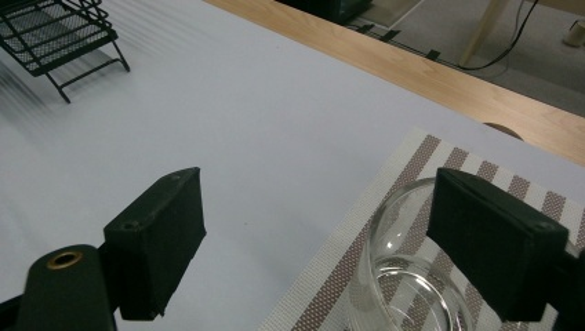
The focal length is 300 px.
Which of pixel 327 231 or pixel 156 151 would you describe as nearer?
pixel 327 231

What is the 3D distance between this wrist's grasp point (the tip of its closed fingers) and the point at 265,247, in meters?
0.095

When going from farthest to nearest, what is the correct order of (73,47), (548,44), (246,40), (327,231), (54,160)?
(548,44), (246,40), (73,47), (54,160), (327,231)

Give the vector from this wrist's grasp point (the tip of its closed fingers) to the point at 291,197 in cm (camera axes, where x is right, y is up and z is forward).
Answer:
(-0.9, -1.7, 10.1)

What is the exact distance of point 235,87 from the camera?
0.286 m

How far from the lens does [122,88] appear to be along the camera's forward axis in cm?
28.7

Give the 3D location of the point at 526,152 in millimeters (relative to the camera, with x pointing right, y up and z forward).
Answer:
(186, 10, 236)

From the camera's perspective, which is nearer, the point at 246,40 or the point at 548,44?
the point at 246,40

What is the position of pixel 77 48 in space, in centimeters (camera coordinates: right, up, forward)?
(-18.9, 10.3, 26.3)

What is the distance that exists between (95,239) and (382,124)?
0.754 feet

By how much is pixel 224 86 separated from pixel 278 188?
0.128 metres

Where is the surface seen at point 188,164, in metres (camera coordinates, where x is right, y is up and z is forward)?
(-0.080, 0.000, 0.231)

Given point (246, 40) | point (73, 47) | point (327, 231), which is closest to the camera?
point (327, 231)

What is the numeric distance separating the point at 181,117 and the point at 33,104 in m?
0.143

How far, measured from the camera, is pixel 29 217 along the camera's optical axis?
0.674 ft

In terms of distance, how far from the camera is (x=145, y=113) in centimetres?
26.6

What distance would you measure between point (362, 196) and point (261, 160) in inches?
3.17

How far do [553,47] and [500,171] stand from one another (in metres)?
1.795

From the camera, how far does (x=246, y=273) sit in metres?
0.182

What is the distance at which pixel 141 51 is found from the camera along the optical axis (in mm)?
323

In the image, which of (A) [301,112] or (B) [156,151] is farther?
(A) [301,112]

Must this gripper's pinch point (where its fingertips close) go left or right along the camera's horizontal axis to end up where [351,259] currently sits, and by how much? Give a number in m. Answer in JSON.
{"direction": "right", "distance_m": 0.028}

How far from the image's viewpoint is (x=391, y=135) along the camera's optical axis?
248 millimetres

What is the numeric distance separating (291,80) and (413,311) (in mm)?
217

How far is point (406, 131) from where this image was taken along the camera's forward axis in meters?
0.251

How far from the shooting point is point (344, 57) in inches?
13.90

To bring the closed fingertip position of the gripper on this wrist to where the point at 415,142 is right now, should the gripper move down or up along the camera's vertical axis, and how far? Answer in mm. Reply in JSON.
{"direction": "up", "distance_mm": 25}
